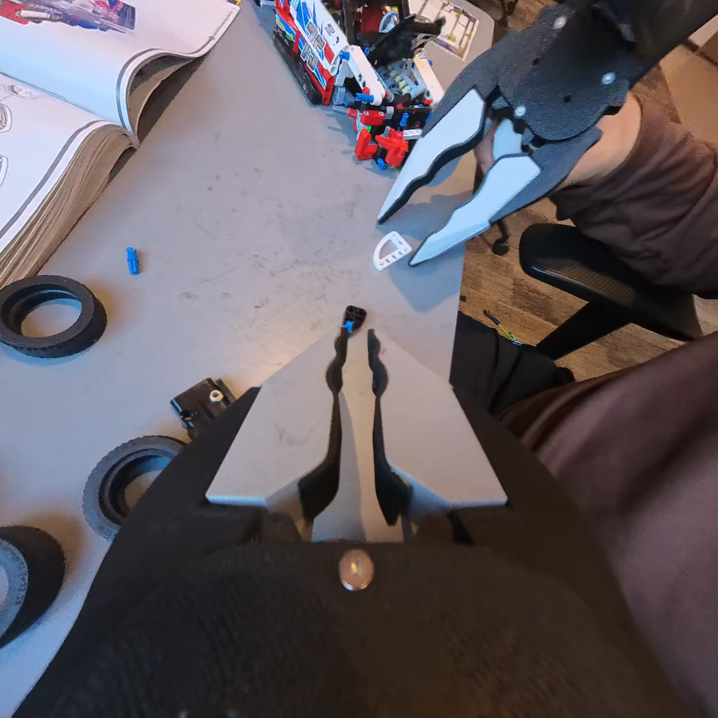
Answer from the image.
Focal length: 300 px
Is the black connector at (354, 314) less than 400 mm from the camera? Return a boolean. True
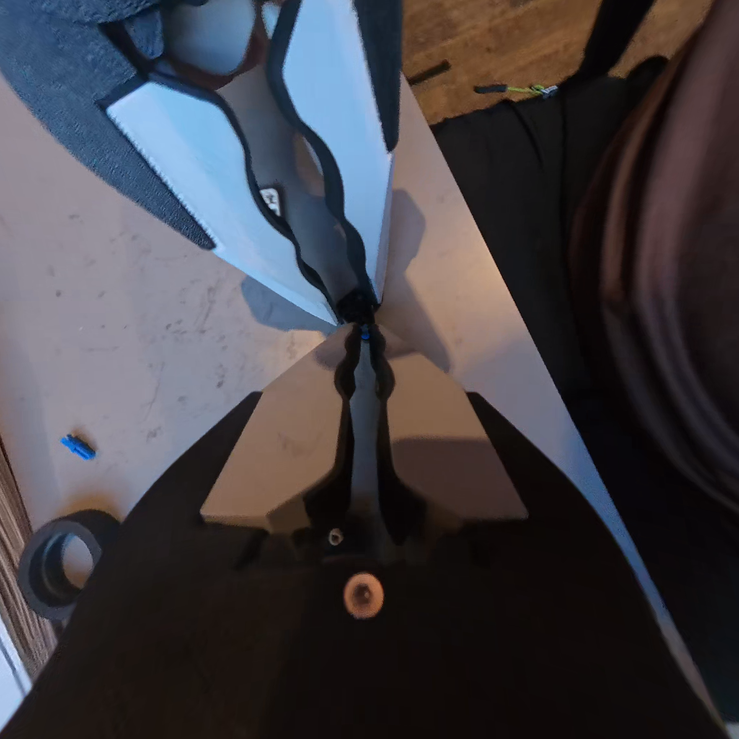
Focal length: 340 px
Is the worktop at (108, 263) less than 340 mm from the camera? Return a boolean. True
